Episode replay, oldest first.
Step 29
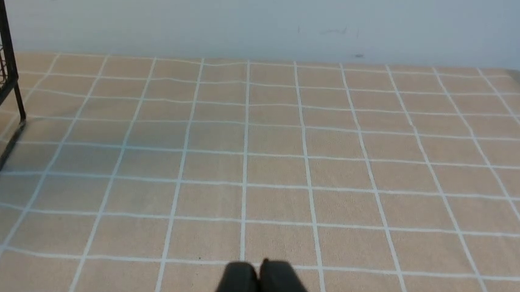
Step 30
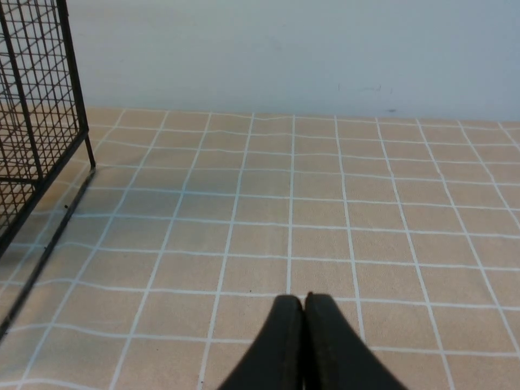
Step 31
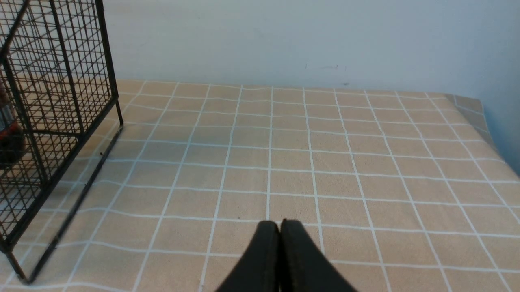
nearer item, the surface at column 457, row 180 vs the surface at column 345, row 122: the surface at column 457, row 180
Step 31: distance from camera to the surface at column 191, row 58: 57.3 centimeters
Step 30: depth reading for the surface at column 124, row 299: 33.6 centimeters
